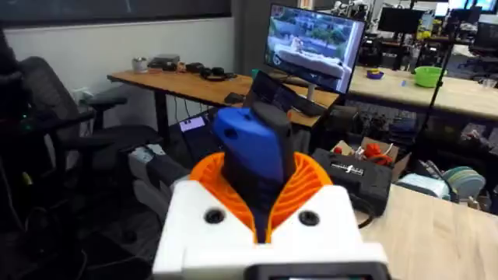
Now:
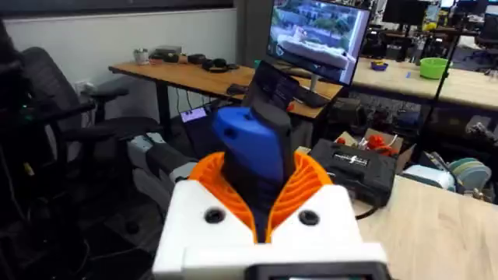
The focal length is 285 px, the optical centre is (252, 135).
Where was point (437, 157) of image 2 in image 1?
[432, 166]
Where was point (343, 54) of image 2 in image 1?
[339, 64]
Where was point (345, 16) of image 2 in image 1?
[340, 27]
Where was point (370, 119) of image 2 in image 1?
[367, 127]
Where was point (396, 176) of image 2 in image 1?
[392, 185]
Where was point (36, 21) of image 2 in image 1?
[36, 31]
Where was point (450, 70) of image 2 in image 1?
[444, 78]
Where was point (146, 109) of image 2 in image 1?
[144, 117]
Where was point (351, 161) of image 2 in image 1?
[347, 170]
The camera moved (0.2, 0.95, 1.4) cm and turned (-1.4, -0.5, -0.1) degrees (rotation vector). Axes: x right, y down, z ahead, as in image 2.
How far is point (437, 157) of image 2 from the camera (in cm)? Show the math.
Match in image 1: (432, 166)
Lens distortion: small
With the camera's turn undone = (432, 166) rotated by (1.4, 0.5, 0.1) degrees = (435, 159)
Disparity in x = 435 − 437 = -2 px, too small to triangulate
Depth ≈ 101.0 cm
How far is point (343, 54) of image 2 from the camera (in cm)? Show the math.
Match in image 1: (339, 64)
Lens distortion: small
With the camera's turn undone = (339, 64) rotated by (1.4, 0.5, 0.1) degrees = (342, 57)
Disparity in y = 57 − 54 = 3 px, too small to triangulate
Depth ≈ 143.2 cm
